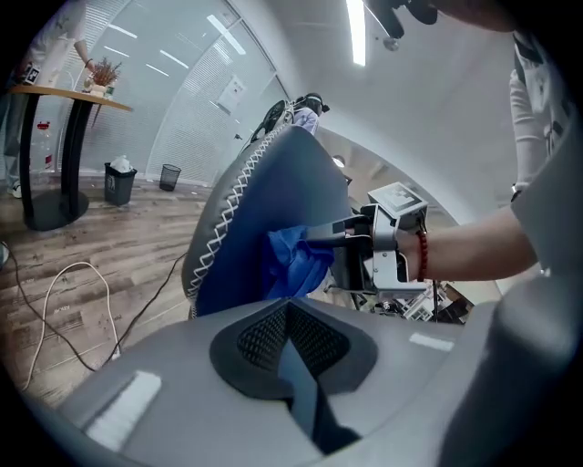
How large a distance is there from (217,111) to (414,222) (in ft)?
7.843

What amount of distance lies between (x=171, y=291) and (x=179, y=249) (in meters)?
0.348

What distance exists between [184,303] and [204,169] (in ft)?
6.812

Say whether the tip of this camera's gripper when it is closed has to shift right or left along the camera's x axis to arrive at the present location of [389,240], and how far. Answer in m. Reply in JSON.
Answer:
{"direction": "right", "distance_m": 0.111}

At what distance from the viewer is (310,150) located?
8.23 inches

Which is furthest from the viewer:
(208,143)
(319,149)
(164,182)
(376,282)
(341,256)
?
(208,143)

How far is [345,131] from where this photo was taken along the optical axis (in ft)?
7.637

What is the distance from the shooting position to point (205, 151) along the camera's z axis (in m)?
1.723

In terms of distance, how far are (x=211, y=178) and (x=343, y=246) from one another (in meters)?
2.588

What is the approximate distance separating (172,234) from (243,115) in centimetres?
215.6

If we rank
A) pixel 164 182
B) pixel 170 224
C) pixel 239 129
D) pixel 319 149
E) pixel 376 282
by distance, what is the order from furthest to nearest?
1. pixel 239 129
2. pixel 164 182
3. pixel 170 224
4. pixel 319 149
5. pixel 376 282

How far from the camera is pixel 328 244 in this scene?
0.623ft

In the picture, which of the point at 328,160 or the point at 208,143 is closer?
the point at 328,160

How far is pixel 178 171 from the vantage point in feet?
4.274

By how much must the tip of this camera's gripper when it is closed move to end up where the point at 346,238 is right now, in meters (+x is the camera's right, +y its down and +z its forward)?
(0.071, -0.043, 0.066)

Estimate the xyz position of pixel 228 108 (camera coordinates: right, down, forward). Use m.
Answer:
(-0.874, -1.794, 1.519)

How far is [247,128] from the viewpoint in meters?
2.054

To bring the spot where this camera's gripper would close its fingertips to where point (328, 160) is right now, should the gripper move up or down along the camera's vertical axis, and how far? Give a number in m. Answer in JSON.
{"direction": "up", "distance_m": 0.201}

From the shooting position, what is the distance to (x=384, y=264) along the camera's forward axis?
0.137 meters

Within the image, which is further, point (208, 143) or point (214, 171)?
point (214, 171)

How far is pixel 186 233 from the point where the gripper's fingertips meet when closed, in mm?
1213

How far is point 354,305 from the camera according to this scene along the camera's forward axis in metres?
1.399

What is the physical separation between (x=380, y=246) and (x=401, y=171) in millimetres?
3119

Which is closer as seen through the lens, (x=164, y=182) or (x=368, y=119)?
(x=164, y=182)

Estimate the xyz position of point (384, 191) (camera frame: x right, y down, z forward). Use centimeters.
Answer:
(15.0, -6.2, 18.2)

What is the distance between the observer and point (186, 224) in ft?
3.496

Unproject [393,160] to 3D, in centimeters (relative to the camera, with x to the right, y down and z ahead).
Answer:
(204.5, -138.4, 210.6)
